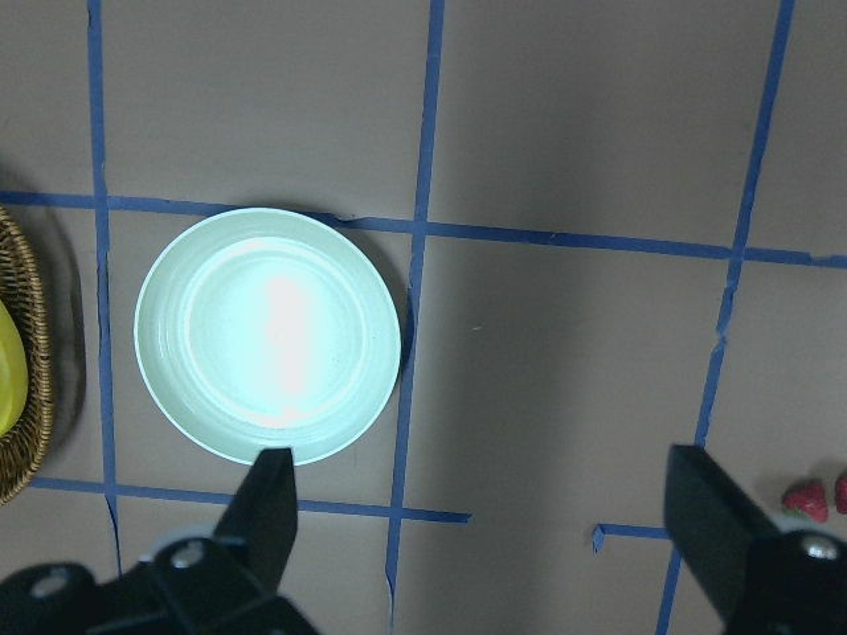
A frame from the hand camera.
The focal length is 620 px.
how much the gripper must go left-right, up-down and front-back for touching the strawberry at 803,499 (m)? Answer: Your fingertips get to the strawberry at 803,499 if you move the hand 0.276 m to the right, 0.174 m down and 0.309 m forward.
